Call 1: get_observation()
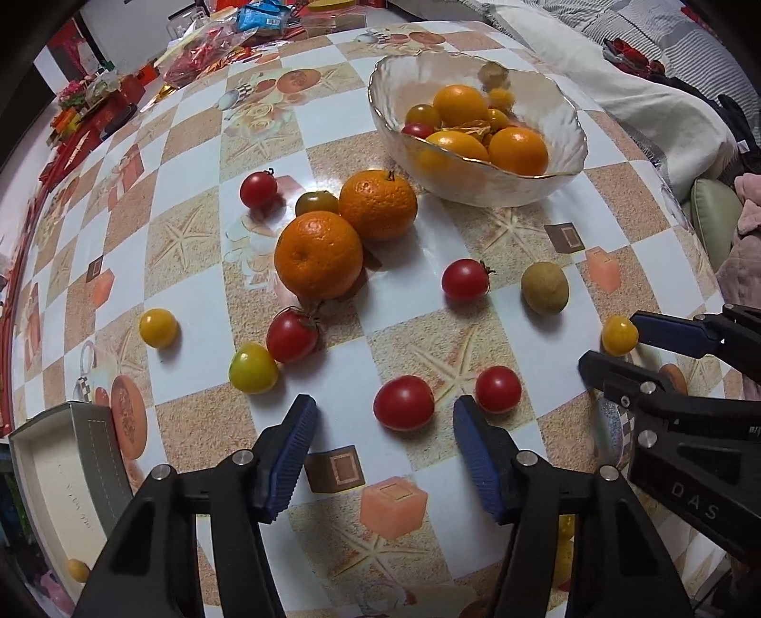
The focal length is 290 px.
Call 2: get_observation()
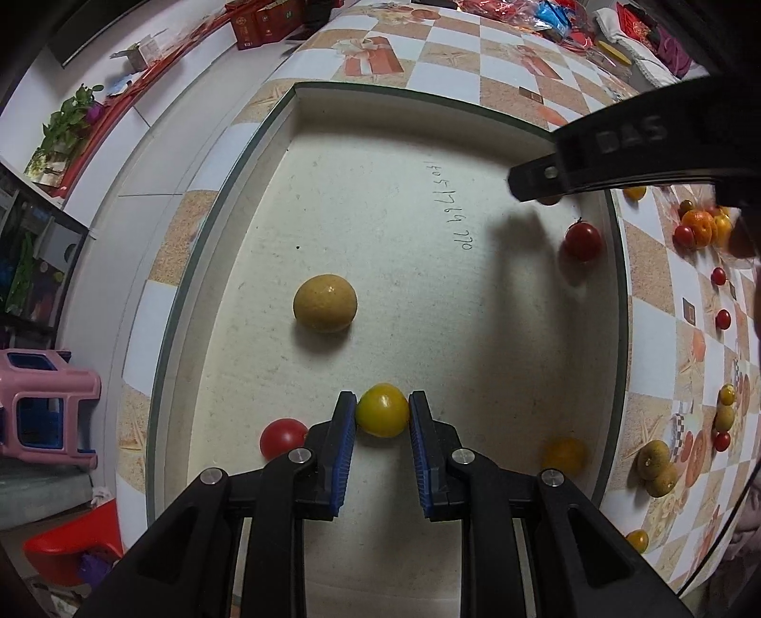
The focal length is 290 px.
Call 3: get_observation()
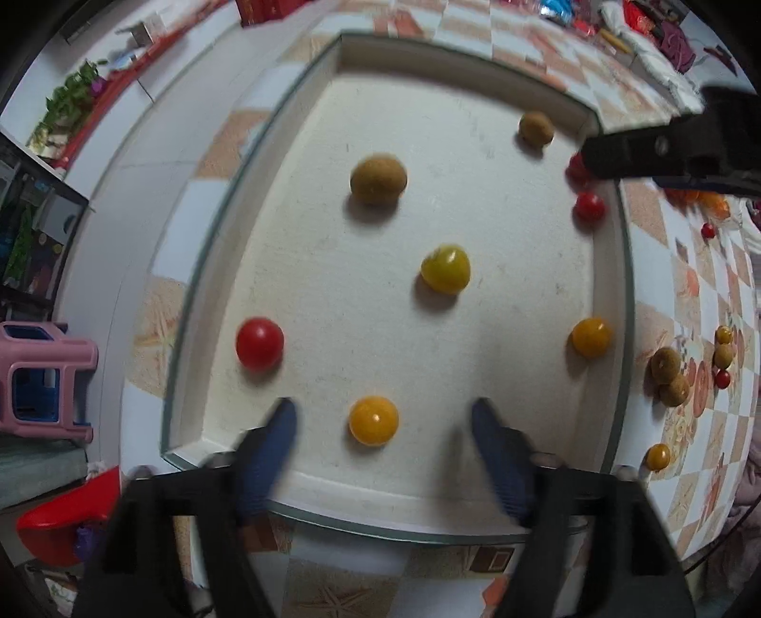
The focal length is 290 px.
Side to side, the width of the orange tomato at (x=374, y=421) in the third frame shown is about 0.021 m.
